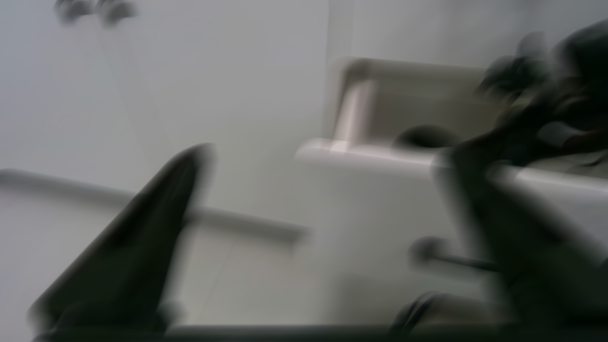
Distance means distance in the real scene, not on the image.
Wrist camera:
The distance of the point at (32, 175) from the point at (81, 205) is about 13.9 cm.
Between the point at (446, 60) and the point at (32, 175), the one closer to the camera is the point at (446, 60).
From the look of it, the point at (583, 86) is 29.5 cm from the camera.
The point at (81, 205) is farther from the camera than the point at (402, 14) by 50.2 cm.
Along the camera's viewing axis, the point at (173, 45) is 50.9 cm out.
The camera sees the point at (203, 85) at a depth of 54.2 cm.
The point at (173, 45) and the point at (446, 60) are 42.1 cm apart.
